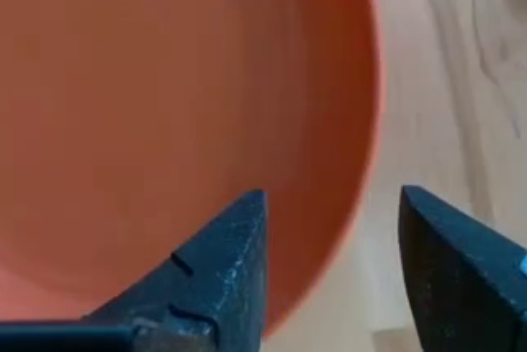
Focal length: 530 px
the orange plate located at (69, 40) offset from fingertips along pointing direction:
8.2 centimeters.
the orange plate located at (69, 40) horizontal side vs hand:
Left.
